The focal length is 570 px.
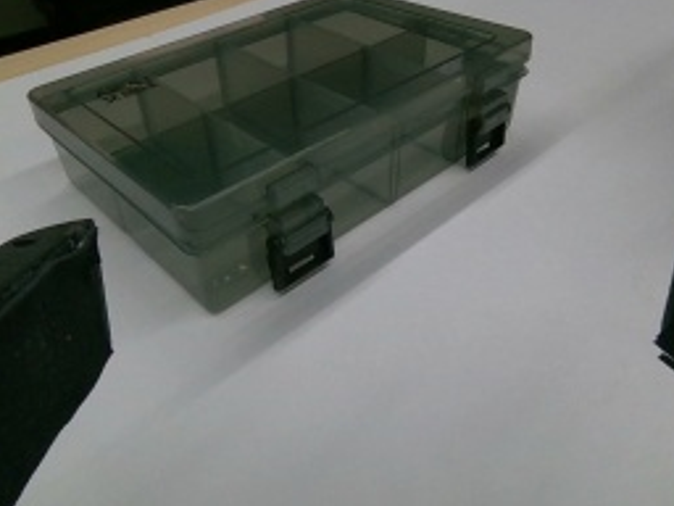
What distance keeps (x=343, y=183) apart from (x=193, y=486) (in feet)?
0.384

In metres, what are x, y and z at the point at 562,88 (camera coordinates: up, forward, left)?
(0.099, 0.338, -0.135)

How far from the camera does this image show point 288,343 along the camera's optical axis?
0.199m

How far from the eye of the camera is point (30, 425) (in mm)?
71

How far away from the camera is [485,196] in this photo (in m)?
0.260

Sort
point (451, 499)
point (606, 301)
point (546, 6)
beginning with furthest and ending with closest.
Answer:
point (546, 6)
point (606, 301)
point (451, 499)

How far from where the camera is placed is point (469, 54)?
0.840 ft

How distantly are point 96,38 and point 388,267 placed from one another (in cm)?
38.2

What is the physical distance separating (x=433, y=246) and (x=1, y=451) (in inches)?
7.41

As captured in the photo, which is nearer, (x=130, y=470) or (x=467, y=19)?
(x=130, y=470)

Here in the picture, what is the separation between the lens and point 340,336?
201mm

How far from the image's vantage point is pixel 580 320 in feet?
0.668

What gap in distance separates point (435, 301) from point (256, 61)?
152mm

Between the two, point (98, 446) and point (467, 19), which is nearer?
point (98, 446)

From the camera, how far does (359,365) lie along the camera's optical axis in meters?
0.192

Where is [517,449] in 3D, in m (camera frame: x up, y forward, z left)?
(-0.057, 0.168, -0.053)

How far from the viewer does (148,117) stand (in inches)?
9.61

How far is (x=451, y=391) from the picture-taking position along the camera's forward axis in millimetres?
183

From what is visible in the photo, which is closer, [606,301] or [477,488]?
[477,488]

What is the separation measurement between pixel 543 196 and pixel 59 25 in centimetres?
115.5

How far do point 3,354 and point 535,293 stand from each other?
18.6cm

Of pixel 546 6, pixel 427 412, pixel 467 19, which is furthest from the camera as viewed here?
pixel 546 6

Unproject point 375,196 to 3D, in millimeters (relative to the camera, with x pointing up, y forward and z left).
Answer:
(24, 242, -16)
